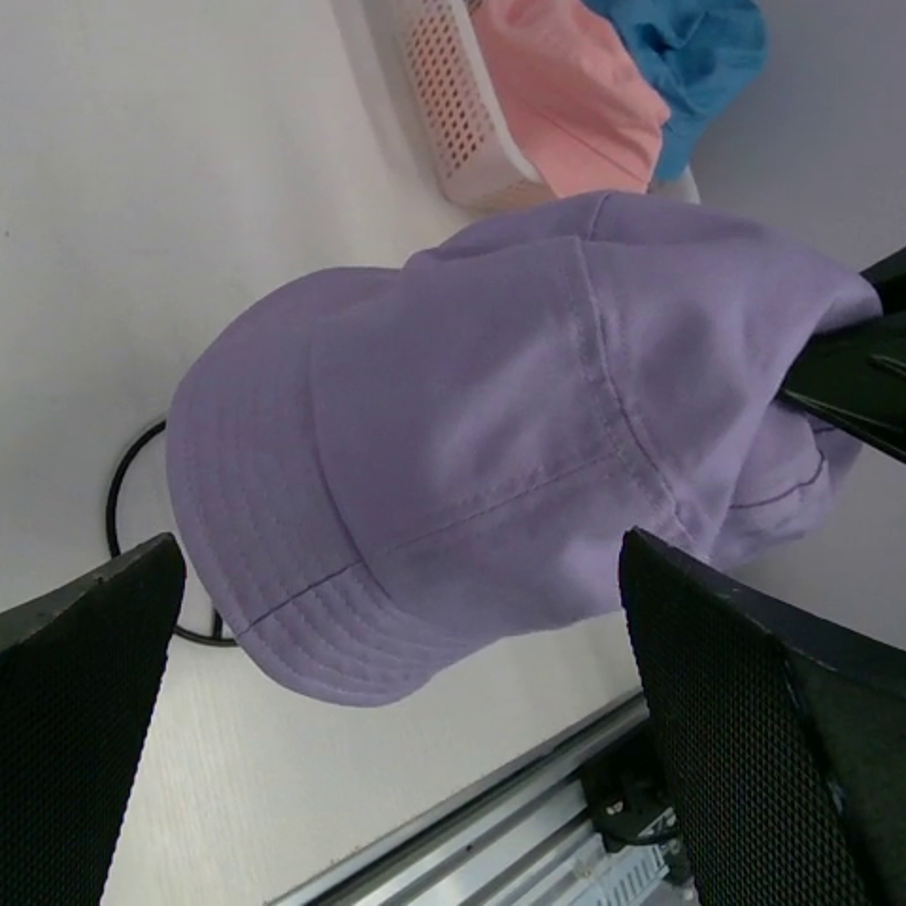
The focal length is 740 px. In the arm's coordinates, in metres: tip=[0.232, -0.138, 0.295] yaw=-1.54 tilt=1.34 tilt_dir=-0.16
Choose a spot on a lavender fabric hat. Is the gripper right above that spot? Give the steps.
Lavender fabric hat: at (419, 452)
Where the gripper would land: (37, 672)
Error right in the picture ≈ 0.029 m
Error up in the picture ≈ 0.037 m
Picture right, in the arm's axes = (cos(yaw), sin(yaw)) = (cos(-1.54), sin(-1.54)) = (0.031, -1.000)
Picture up, in the arm's axes = (-sin(yaw), cos(yaw)) = (1.000, 0.031)
Move = error right · picture right + error up · picture up = 0.029 · (0.031, -1.000) + 0.037 · (1.000, 0.031) = (0.038, -0.028) m
Target = tip + move = (0.232, -0.138) + (0.038, -0.028) = (0.270, -0.166) m
Distance to move = √(0.038² + (-0.028)²) = 0.047 m
Lined up (within 0.02 m)? 0.047 ≥ 0.02, so no
